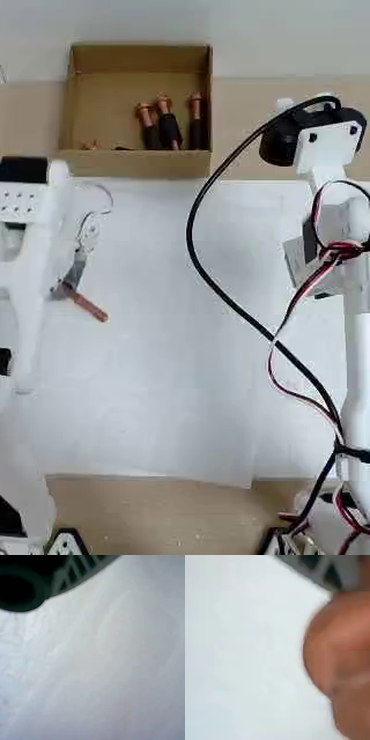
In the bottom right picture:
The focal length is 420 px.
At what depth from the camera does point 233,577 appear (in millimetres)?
142

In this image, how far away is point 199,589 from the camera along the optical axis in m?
0.15

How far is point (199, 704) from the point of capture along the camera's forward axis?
0.17 m

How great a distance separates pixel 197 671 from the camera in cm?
16.2

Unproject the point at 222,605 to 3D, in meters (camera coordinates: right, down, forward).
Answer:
(-0.019, -0.014, 0.148)

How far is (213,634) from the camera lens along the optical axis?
0.504 ft

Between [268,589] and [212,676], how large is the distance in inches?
1.67

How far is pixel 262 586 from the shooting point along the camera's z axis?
14.2 cm

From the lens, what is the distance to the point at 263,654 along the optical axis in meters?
0.15

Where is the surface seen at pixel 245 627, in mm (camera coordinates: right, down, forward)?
(-12, -7, 150)

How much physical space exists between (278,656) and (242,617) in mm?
19

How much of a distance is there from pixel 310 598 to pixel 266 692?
0.138ft

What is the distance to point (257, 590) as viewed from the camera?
0.14 metres

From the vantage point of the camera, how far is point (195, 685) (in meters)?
0.17

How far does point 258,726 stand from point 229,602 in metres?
0.05

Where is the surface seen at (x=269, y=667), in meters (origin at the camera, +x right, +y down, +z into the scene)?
(-0.003, 0.007, 0.156)
